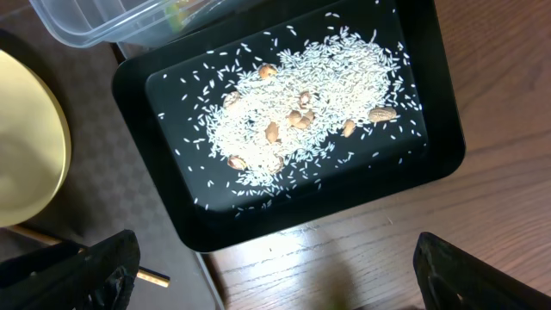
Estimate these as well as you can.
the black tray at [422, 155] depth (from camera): 28.3cm
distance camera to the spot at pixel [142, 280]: 31.8cm
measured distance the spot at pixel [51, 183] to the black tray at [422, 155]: 38.5cm
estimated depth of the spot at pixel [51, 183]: 29.0cm
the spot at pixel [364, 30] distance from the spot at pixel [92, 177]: 31.1cm
